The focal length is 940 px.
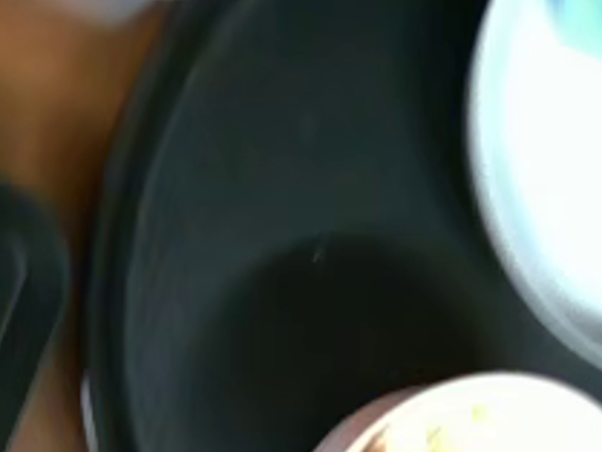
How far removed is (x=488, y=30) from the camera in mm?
309

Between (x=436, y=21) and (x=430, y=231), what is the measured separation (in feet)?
0.222

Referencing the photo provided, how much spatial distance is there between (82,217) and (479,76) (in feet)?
0.432

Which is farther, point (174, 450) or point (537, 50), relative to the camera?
point (537, 50)

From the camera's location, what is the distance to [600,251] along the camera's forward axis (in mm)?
336

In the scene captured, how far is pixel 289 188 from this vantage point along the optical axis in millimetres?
301

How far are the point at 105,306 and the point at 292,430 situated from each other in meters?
0.076

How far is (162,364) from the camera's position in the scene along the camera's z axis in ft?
0.939

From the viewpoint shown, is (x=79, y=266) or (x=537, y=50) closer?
(x=79, y=266)

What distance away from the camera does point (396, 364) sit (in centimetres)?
31.3

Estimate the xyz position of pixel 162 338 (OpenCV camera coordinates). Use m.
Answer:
(-0.043, 0.035, 0.286)

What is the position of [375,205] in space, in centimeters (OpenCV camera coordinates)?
(2.3, -0.6, 31.1)

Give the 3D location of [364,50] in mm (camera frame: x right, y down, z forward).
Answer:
(19, -55, 310)

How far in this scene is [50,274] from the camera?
10.66 inches

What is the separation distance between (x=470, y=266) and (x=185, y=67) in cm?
11.6

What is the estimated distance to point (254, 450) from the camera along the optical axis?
296 millimetres

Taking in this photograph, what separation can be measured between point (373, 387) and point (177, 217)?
86 millimetres

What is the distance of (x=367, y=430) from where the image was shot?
0.279 metres

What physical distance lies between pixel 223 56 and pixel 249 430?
11.7cm

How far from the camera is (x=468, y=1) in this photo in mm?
322
